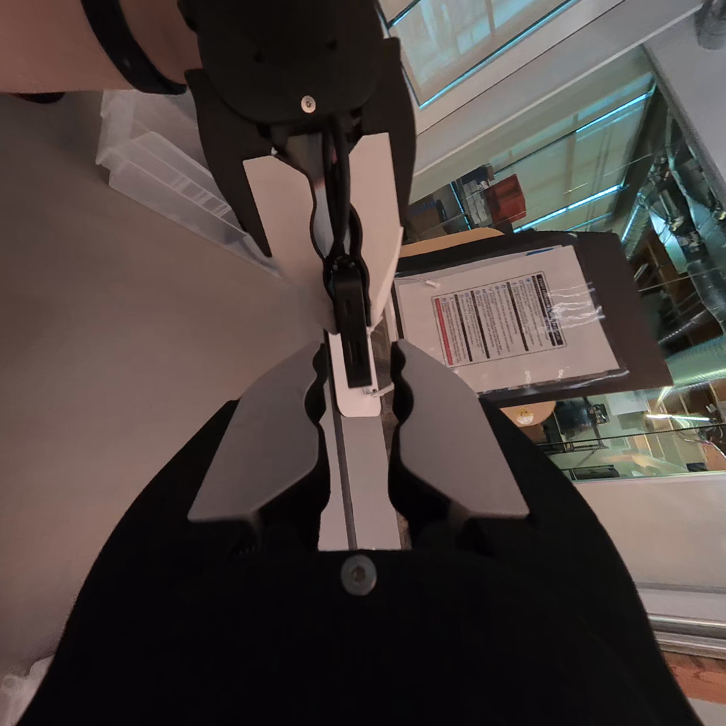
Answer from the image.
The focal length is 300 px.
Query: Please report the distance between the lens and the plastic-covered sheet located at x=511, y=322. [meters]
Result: Around 0.482 m.
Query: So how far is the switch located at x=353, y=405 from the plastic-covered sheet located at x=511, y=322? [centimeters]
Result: Approximately 31.5 cm.
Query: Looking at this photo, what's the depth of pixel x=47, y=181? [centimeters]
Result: Maybe 27.1 cm.
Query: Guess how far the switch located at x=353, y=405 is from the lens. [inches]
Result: Maybe 23.6 in.
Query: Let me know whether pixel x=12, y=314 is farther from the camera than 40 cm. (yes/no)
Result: no
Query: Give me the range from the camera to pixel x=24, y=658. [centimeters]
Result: The camera is 19.7 cm from pixel x=24, y=658.
